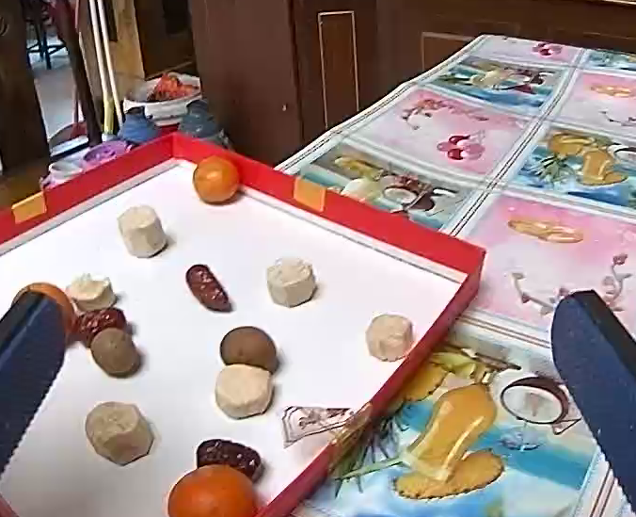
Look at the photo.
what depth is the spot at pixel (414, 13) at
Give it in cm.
Roughly 142.2 centimetres.
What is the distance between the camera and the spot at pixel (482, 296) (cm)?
It's roughly 32.2 centimetres from the lens.
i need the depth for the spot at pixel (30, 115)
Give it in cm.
I'd say 105.2 centimetres.
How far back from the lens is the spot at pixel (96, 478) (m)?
Close to 0.222 metres.
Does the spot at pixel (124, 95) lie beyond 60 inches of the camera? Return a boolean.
true
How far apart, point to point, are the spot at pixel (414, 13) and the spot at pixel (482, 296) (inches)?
That's roughly 51.0 inches.
